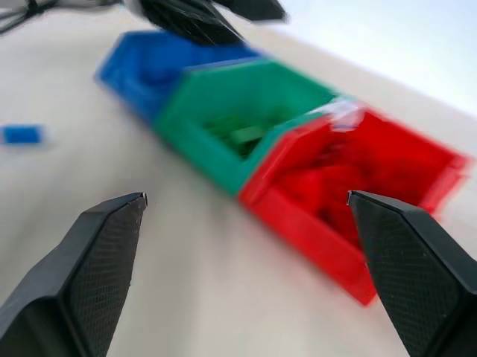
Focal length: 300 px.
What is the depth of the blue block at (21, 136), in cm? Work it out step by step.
True span: about 1.7 cm
Edge pixels: (21, 125), (21, 143)
Apparent span = 143 - 125 = 18 px
Depth = focal length * true span / apparent span = 300 * 1.7 / 18 = 28.3 cm
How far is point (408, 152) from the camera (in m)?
0.291
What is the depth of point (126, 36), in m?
0.339
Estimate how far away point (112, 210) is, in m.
0.076
